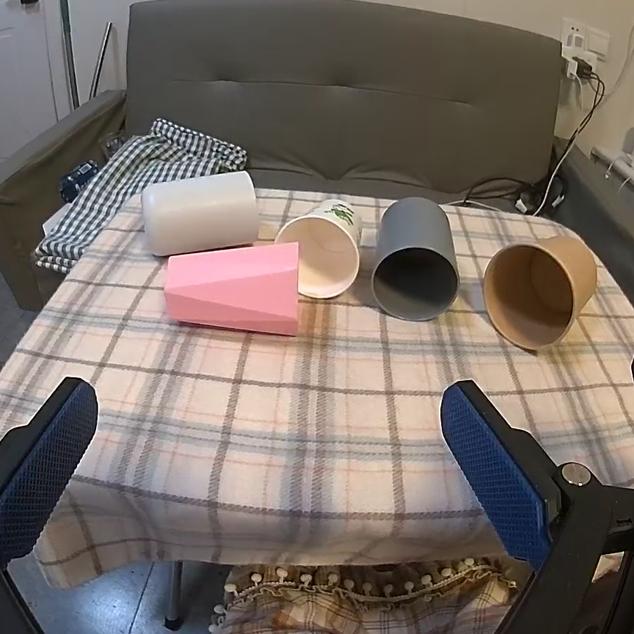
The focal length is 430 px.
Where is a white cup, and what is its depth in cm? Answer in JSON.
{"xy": [327, 235], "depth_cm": 33.8}
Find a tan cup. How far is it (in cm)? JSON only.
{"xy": [538, 285], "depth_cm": 35.3}
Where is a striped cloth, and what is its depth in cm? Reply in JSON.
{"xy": [172, 153], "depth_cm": 101.1}
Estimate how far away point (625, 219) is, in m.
0.649
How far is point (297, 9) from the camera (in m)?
0.916
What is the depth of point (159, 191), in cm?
37.7
